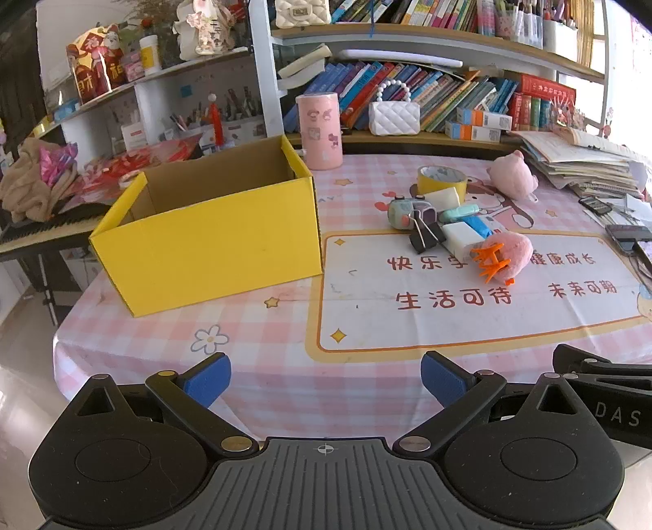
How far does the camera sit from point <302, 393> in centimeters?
approx. 25.5 centimetres

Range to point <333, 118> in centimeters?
approx. 54.2 centimetres

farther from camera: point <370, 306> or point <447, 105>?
point <447, 105>

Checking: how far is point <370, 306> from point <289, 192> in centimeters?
approx. 13.5 centimetres

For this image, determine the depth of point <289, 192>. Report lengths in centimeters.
approx. 26.7 centimetres

